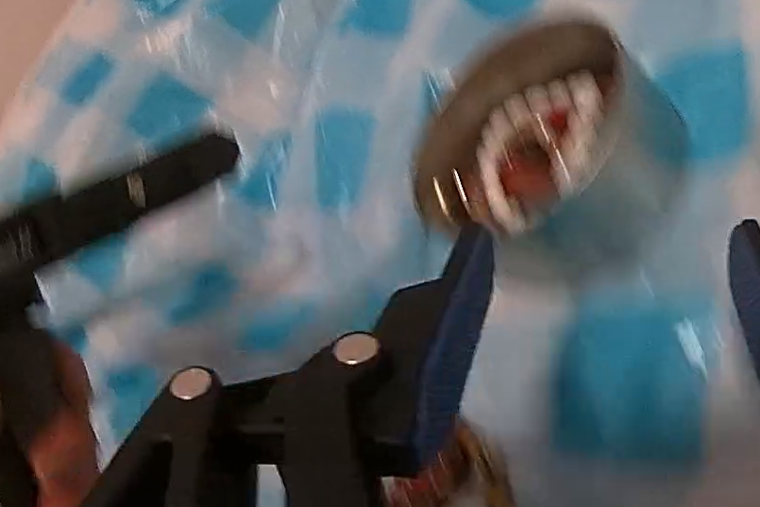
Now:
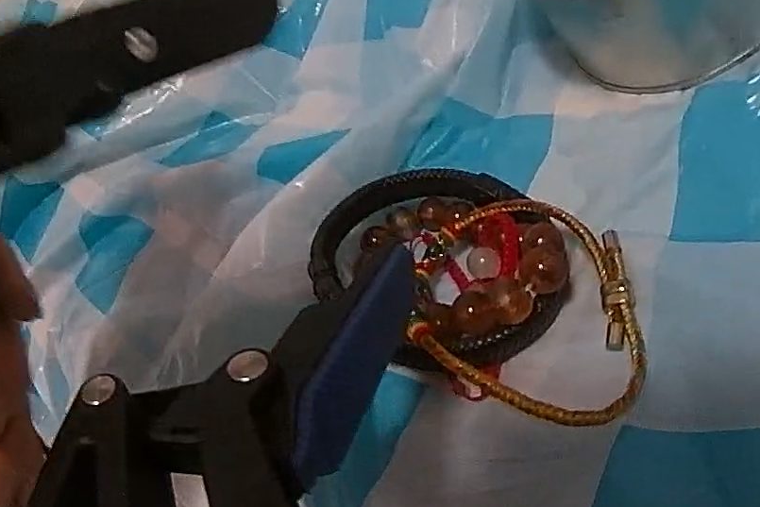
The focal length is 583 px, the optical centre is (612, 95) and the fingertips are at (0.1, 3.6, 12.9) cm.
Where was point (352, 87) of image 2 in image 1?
[313, 260]
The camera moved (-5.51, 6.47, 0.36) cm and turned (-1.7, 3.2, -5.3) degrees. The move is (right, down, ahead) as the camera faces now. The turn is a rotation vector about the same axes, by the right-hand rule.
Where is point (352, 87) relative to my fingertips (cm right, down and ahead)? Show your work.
In image 1: (313, 260)
Lens distortion: too large to triangulate
Depth by eye: about 25.8 cm
Right of the camera: about -12.4 cm
Down from the camera: about -0.4 cm
Offset = (right, down, depth) - fingertips = (-12.4, -0.4, 25.8) - (0.1, 3.6, 12.9) = (-12.5, -4.0, 12.9) cm
Between the fingers? no
